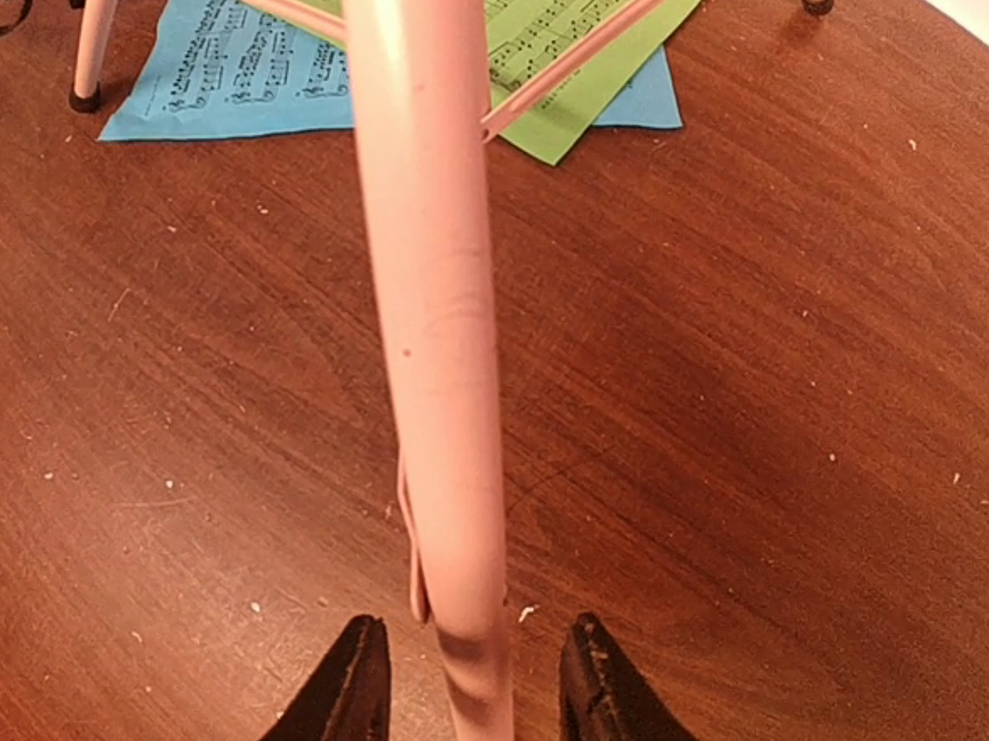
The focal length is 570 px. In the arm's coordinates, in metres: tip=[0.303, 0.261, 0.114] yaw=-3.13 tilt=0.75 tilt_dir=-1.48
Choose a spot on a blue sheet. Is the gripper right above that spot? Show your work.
Blue sheet: at (232, 71)
Where the gripper would land: (472, 640)
Error right in the image ≈ -0.131 m
Error up in the image ≈ 0.244 m
Image right, in the arm's axes = (cos(yaw), sin(yaw)) = (cos(-3.13), sin(-3.13)) = (-1.000, -0.012)
Image up, in the arm's axes = (-sin(yaw), cos(yaw)) = (0.012, -1.000)
Move = error right * image right + error up * image up = -0.131 * (-1.000, -0.012) + 0.244 * (0.012, -1.000) = (0.134, -0.242) m
New position = tip + move = (0.303, 0.261) + (0.134, -0.242) = (0.437, 0.019) m
Length of the move = sqrt(0.134^2 + (-0.242)^2) = 0.277 m
Lined up (within 0.02 m)? 0.277 >= 0.02, so no
